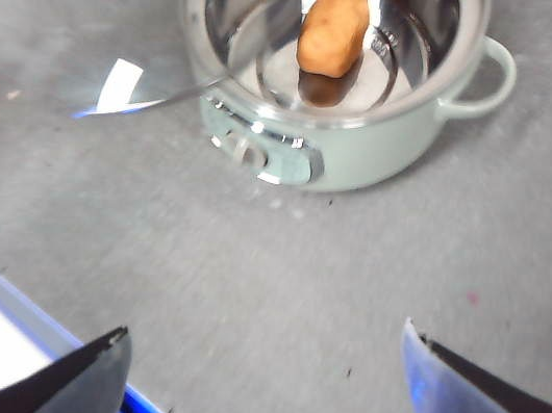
Measured from the fingertips, the potato at pixel <331, 35> is 35.5 centimetres away.
